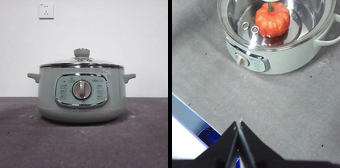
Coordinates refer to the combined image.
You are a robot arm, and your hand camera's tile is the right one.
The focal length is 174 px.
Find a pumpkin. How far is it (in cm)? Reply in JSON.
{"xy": [273, 20], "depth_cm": 39.2}
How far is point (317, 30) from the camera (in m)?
0.329
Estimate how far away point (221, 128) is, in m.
0.444
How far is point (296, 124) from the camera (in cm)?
41.0
